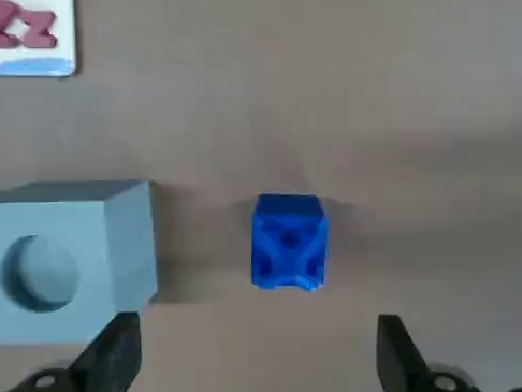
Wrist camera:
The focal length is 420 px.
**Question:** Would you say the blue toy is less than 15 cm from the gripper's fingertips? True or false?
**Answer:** True.

